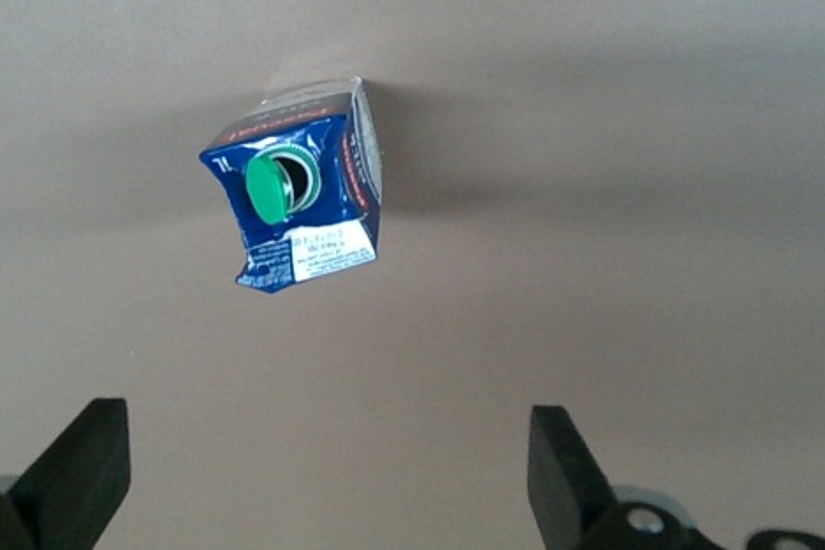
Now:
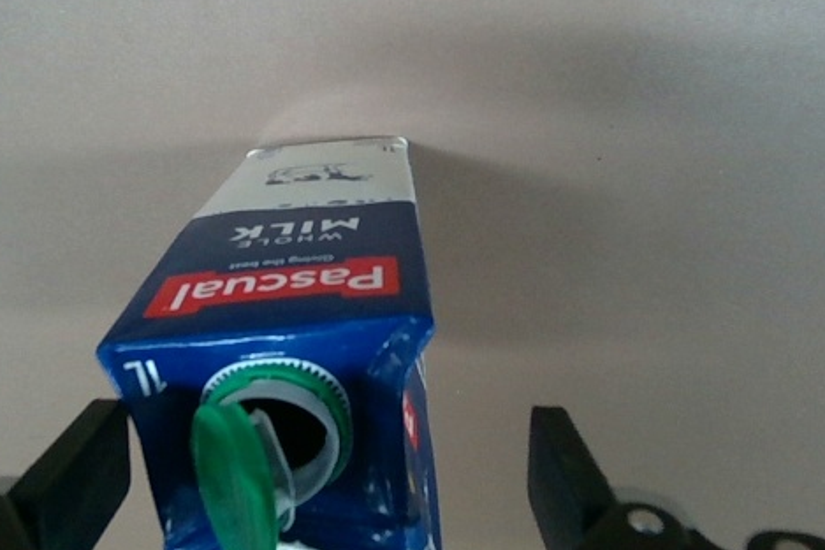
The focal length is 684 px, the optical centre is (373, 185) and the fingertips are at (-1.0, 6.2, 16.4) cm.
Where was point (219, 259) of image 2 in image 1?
[250, 125]
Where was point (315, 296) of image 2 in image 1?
[298, 123]
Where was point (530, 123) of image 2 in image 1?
[442, 58]
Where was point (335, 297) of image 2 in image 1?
[304, 119]
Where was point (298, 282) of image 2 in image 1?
[287, 119]
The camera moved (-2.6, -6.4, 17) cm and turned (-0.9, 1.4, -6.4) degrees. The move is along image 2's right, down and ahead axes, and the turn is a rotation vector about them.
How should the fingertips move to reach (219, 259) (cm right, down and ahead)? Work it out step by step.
Same point in image 1: (250, 125)
Lens distortion: small
Without the rotation = (250, 125) rotated by (0.9, -1.4, 6.4) degrees = (241, 100)
Parallax in y = 100 - 259 = -159 px
Pixels from centre = 100 - 185 = -85 px
Depth = (focal length * move down - pixels from centre * move ahead) / parallax = (684 * (-6.4) - (-85) * 17) / (-159) = (-4377.6 - (-1445)) / (-159) = -2932.6 / (-159) = 18.4 cm
Right of the camera = (x - centre x) * depth / focal length = (219 - 373) * 18.4 / 684 = -4.1 cm
Down from the camera = (y - centre y) * depth / focal length = (259 - 185) * 18.4 / 684 = 2.0 cm
Offset = (right, down, depth) - fingertips = (-4.1, 2.0, 18.4) - (-1.0, 6.2, 16.4) = (-3.1, -4.2, 2.0) cm
Is that point where the fingertips would close? no
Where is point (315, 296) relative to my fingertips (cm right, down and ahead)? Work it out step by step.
Same point in image 1: (298, 123)
Lens distortion: small
Without the rotation = (298, 123) rotated by (0.9, -1.4, 6.4) degrees = (289, 103)
Parallax in y = 103 - 296 = -193 px
Pixels from centre = 103 - 185 = -82 px
Depth = (focal length * move down - pixels from centre * move ahead) / parallax = (684 * (-6.4) - (-82) * 17) / (-193) = (-4377.6 - (-1394)) / (-193) = -2983.6 / (-193) = 15.5 cm
Right of the camera = (x - centre x) * depth / focal length = (315 - 373) * 15.5 / 684 = -1.3 cm
Down from the camera = (y - centre y) * depth / focal length = (296 - 185) * 15.5 / 684 = 2.5 cm
Offset = (right, down, depth) - fingertips = (-1.3, 2.5, 15.5) - (-1.0, 6.2, 16.4) = (-0.3, -3.7, -0.9) cm
Is that point where the fingertips would close? no
